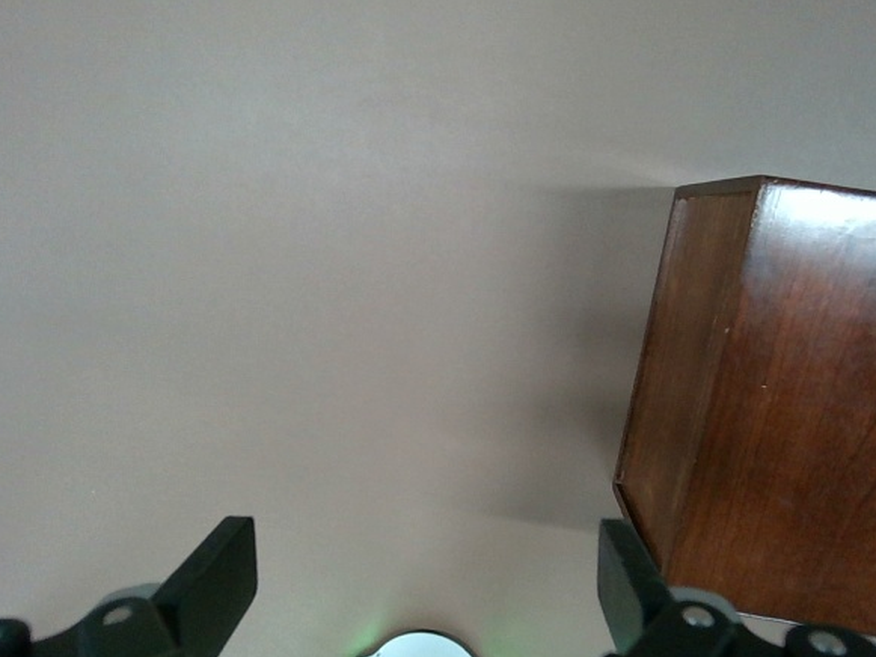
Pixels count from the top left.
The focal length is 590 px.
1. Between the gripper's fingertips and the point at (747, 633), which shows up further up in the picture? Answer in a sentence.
The gripper's fingertips are further up in the picture.
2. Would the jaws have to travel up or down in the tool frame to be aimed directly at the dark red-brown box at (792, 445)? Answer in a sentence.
To aim directly at the dark red-brown box at (792, 445), the end effector must shift, in its own frame, down.
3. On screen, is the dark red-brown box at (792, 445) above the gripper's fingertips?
Yes.
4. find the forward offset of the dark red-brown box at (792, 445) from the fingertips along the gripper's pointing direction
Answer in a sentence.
Counting only the direction the gripper points, the dark red-brown box at (792, 445) is ahead of the jaw tips by 277 millimetres.
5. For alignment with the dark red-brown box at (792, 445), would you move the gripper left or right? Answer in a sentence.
In this image, the dark red-brown box at (792, 445) sits on the gripper's right.
